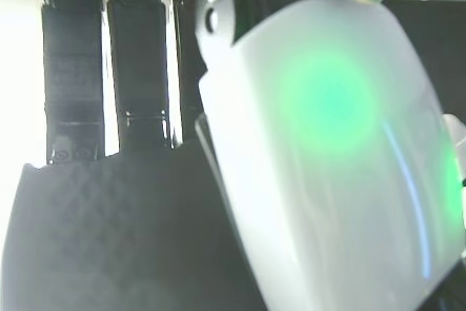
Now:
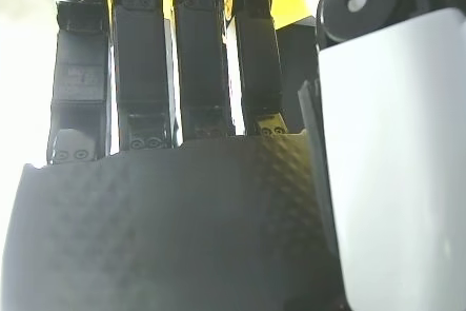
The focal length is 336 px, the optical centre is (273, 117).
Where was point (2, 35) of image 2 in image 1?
[28, 20]
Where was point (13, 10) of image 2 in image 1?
out of view
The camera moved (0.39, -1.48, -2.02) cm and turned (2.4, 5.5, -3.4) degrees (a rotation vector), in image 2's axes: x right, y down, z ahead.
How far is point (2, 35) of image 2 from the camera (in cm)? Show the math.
Match in image 1: (28, 20)
Lens distortion: too large to triangulate
Depth by eye: about 29.5 cm
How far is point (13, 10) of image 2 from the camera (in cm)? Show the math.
Match in image 1: out of view, so can't triangulate
Depth by eye: about 30.0 cm
